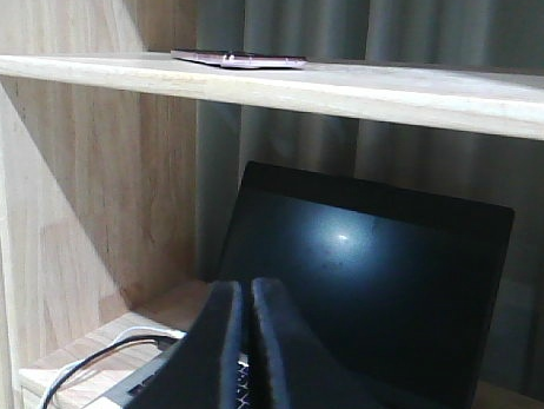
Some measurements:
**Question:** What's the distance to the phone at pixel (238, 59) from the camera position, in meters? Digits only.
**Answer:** 0.457

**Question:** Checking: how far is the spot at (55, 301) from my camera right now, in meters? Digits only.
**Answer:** 0.657

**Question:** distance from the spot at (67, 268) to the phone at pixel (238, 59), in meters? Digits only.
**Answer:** 0.346

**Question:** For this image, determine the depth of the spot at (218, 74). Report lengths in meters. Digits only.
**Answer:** 0.407

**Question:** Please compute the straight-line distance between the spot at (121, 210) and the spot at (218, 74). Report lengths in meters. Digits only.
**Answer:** 0.358

